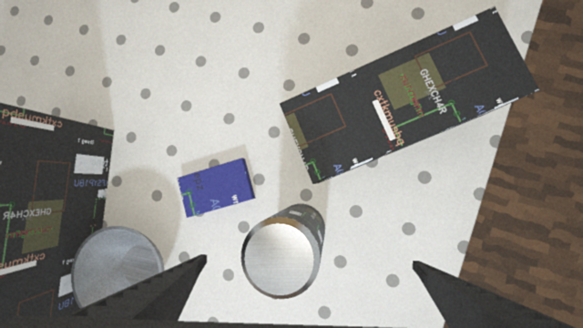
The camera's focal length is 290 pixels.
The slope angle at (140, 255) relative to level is 0 degrees.
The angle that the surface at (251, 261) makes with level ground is 0 degrees.
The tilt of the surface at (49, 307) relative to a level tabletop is 90 degrees.
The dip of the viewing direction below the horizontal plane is 81 degrees.
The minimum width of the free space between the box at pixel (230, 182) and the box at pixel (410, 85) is 6.6 centimetres.
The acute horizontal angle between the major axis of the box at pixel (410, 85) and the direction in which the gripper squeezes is 24 degrees.
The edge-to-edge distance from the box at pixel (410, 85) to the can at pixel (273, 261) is 2.5 centimetres.
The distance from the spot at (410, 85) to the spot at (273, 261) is 17.0 centimetres.
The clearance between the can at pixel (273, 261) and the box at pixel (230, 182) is 3.4 centimetres.
